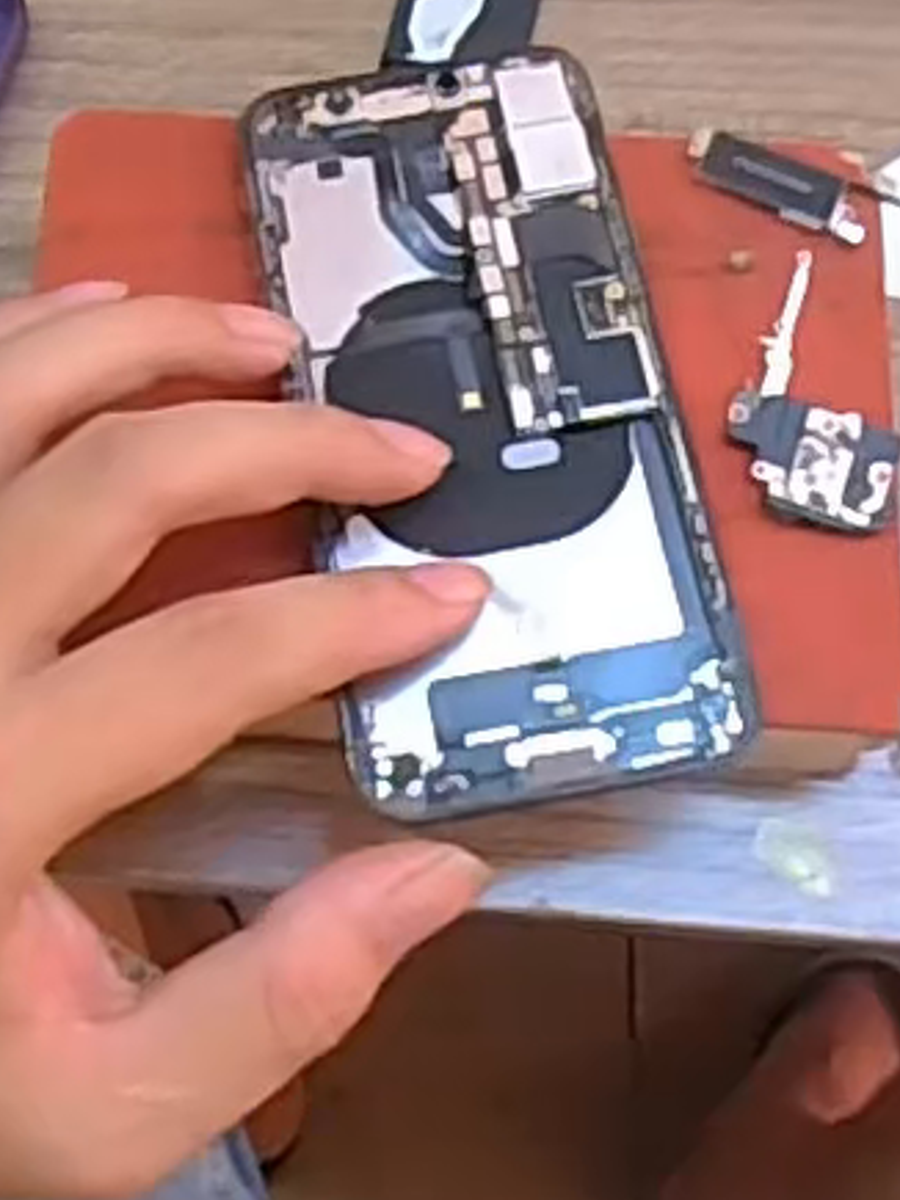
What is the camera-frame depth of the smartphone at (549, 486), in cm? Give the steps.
Edge pixels: (432, 67), (564, 797)
Actual size across the view ~ 13.4 cm
Apparent size = sqrt((564 - 432)**2 + (797 - 67)**2) = 742 px
Focal length ~ 1710 px
Depth = focal length * actual size / apparent size = 1710 * 13.4 / 742 = 30.9 cm
